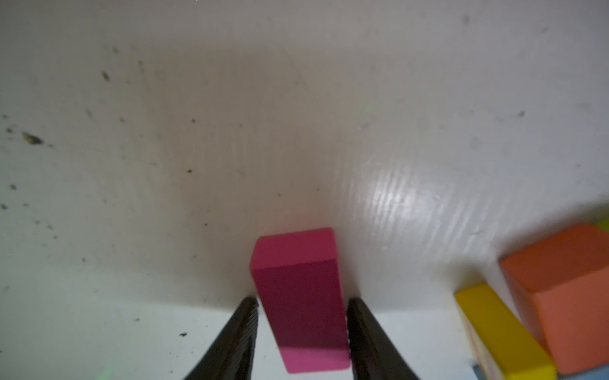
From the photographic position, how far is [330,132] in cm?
6.1

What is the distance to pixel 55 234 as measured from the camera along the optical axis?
0.079 m

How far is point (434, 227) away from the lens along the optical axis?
0.249 ft

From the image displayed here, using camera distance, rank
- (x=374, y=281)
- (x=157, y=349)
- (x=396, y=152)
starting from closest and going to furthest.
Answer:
1. (x=396, y=152)
2. (x=374, y=281)
3. (x=157, y=349)

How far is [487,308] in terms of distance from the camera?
82mm

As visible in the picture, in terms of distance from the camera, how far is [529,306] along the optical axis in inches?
3.00

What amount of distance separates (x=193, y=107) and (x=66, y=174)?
1.98 inches

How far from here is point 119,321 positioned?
0.334ft

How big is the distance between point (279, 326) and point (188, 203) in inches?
2.13

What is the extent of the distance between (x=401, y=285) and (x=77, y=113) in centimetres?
12.4

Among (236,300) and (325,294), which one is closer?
(325,294)

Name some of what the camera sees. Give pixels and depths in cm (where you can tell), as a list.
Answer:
- orange block [567,289]
- magenta block [295,263]: 6.8 cm
- yellow block [501,329]: 7.6 cm
- white tabletop [231,132]: 6.1 cm

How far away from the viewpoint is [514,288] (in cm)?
8.1

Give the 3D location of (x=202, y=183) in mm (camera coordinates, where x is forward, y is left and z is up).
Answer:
(69, 33, 2)

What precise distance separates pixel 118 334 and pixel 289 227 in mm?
108

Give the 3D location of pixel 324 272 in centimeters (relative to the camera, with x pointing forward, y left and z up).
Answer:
(6.9, -0.7, -2.5)

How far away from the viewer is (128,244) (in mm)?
81

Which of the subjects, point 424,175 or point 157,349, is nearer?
point 424,175
